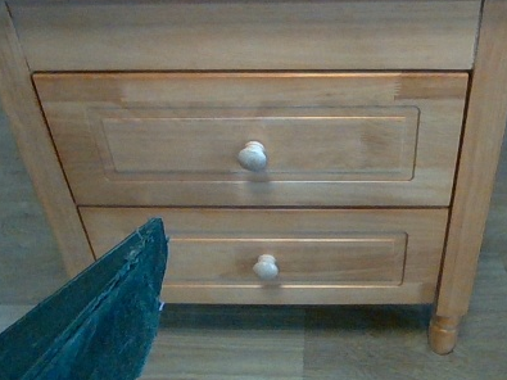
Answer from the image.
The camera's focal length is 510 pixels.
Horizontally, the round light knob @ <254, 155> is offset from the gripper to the left.
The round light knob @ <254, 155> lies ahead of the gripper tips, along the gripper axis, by 0.295 m.
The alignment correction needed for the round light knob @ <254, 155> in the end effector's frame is 0.071 m left and 0.185 m down.
